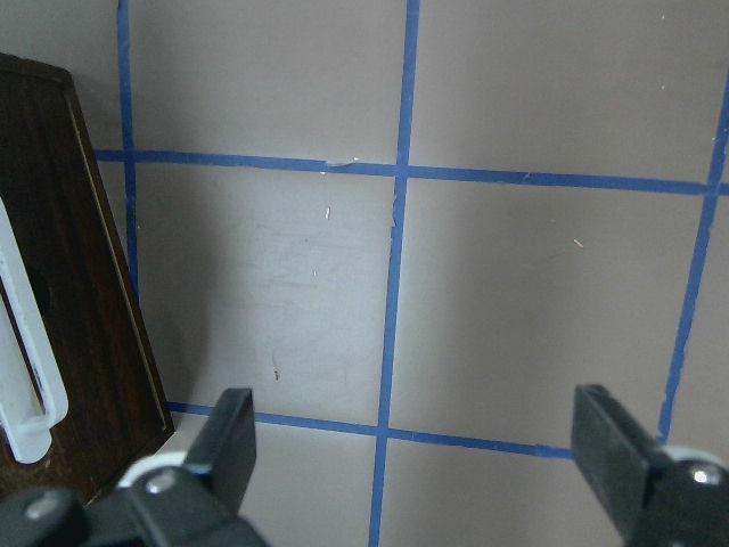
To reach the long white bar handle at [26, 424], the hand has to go left.
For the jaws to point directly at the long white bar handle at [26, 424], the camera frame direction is down.
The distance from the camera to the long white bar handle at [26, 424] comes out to 0.34 metres.
